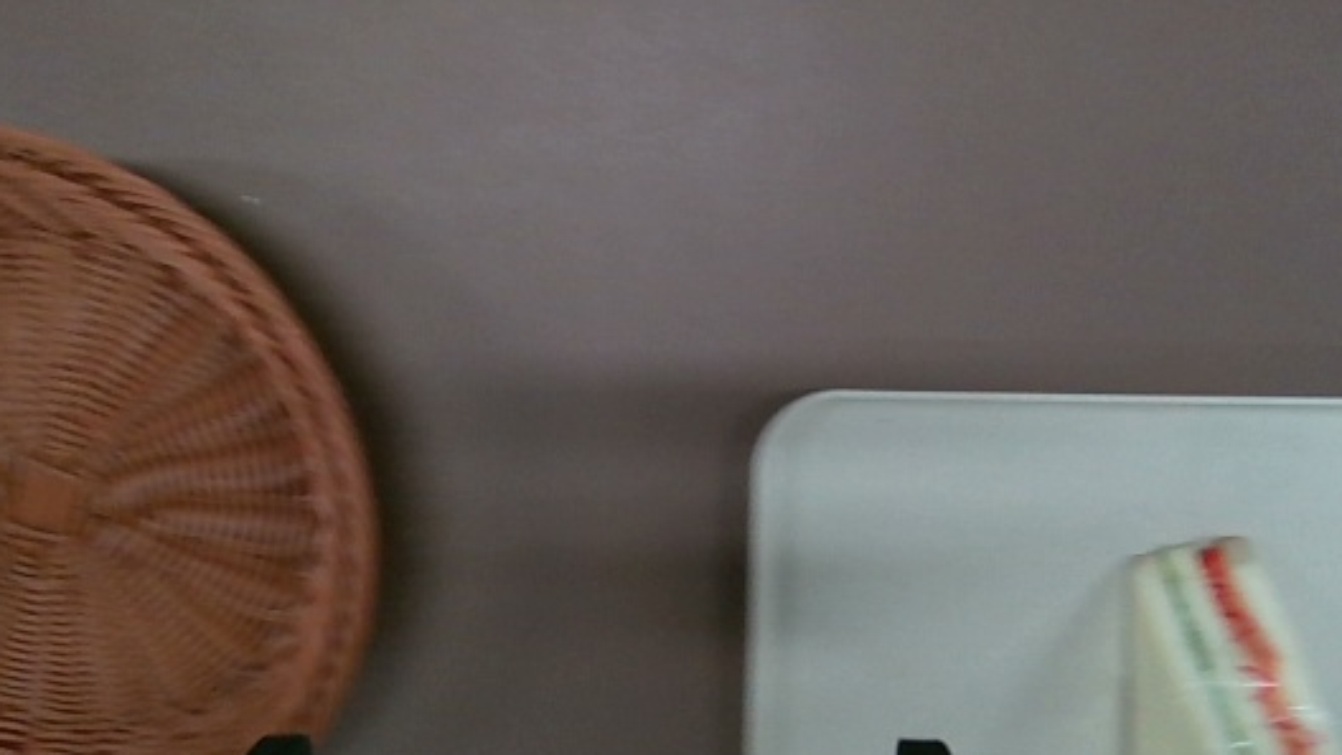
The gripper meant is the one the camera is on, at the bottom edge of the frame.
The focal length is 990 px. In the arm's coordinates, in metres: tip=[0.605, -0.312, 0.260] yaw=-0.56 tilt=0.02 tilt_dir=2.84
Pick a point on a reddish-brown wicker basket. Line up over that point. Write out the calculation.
Reddish-brown wicker basket: pixel (123, 550)
Going straight down, the gripper lands at: (666, 455)
Error right in the image: about -0.230 m
Error up in the image: about -0.036 m
Image right, in the arm's axes = (cos(yaw), sin(yaw)) = (cos(-0.56), sin(-0.56)) = (0.847, -0.531)
Image up, in the arm's axes = (-sin(yaw), cos(yaw)) = (0.531, 0.847)
Move = error right * image right + error up * image up = -0.230 * (0.847, -0.531) + (-0.036) * (0.531, 0.847) = (-0.214, 0.092) m
Target = tip + move = (0.605, -0.312) + (-0.214, 0.092) = (0.391, -0.220) m
Distance to move = sqrt((-0.214)^2 + 0.092^2) = 0.233 m
Lined up before moving (within 0.02 m)? 0.233 >= 0.02, so no
